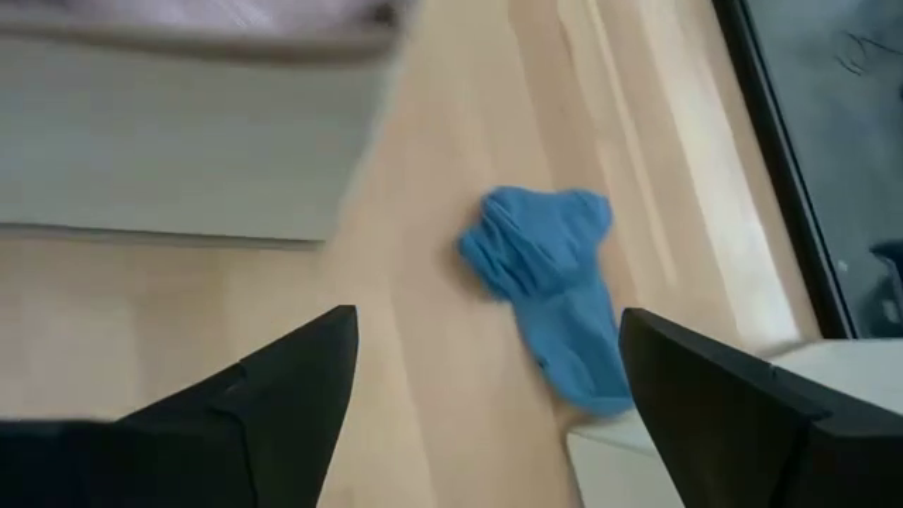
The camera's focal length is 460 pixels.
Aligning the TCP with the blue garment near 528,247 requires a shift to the right.
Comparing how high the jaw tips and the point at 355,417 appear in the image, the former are higher.
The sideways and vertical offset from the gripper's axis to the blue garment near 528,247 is 4.4 cm to the right and 4.8 cm down.
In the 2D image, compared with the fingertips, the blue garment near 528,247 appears higher.
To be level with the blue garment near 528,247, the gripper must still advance 19.6 cm.
